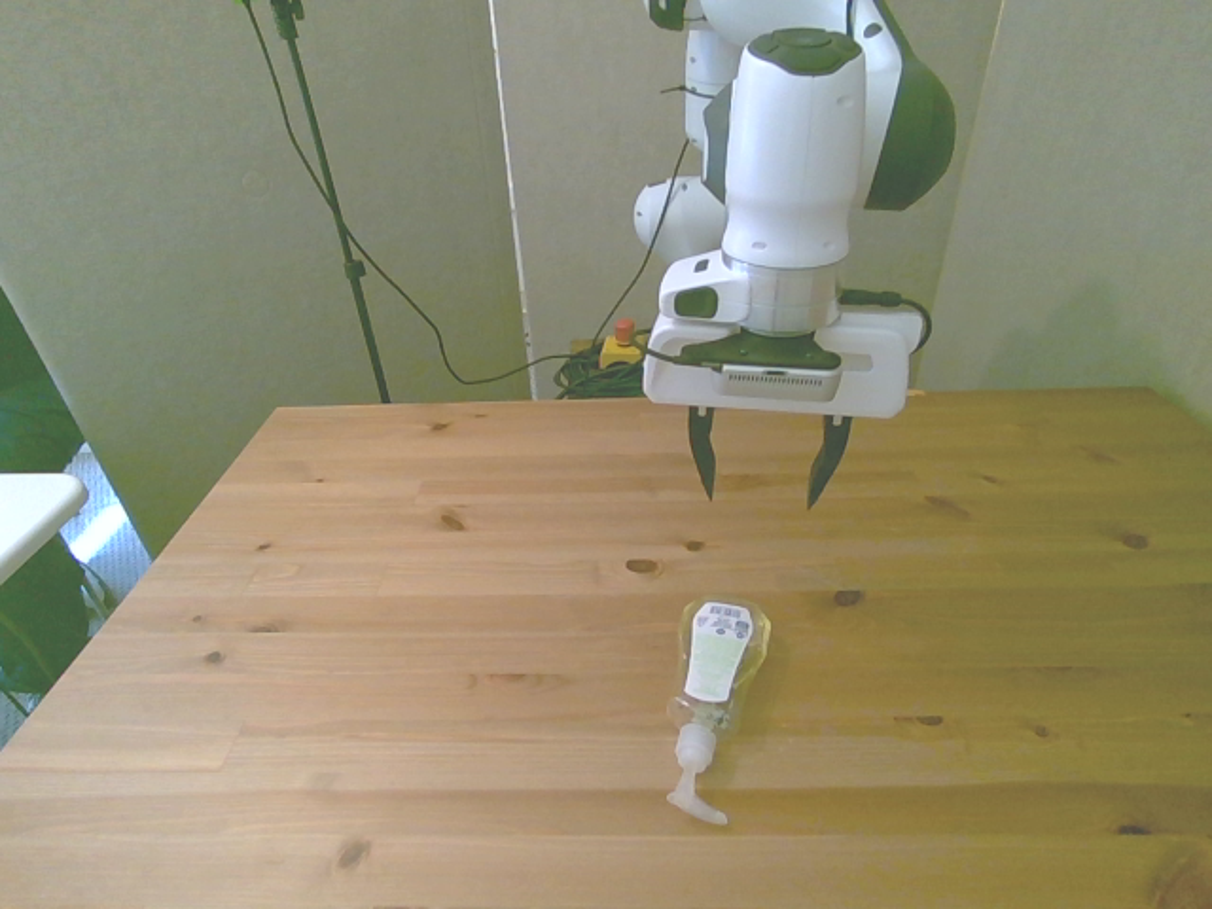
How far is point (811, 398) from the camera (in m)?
0.57
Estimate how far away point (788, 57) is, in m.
0.44
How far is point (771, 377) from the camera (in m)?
0.57
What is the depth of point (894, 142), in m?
0.52
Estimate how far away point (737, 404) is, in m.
0.58
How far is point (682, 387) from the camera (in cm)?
58.4
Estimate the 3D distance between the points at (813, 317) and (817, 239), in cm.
5.3
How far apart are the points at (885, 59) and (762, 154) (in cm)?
19.6
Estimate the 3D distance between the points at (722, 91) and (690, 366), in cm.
20.0
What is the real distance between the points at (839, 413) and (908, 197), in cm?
16.4
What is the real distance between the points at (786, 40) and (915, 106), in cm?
11.8
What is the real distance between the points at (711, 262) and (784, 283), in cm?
8.1
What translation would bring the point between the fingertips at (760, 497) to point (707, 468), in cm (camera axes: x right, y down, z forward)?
-4.9, -2.5, -1.9
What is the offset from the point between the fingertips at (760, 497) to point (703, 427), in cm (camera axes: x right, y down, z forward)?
-5.5, -5.9, -4.2
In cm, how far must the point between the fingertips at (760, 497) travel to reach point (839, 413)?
11.0
